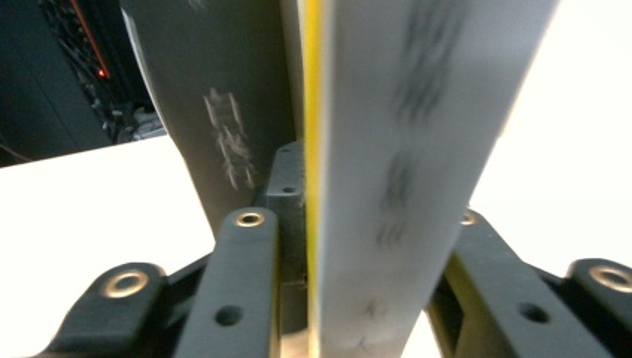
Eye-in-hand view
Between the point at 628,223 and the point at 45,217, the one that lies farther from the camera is the point at 45,217.
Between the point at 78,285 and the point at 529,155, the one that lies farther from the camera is the point at 529,155.
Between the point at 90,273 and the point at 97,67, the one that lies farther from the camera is the point at 97,67.
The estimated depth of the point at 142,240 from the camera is 23.6 cm.
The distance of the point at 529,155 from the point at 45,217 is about 41.7 cm.
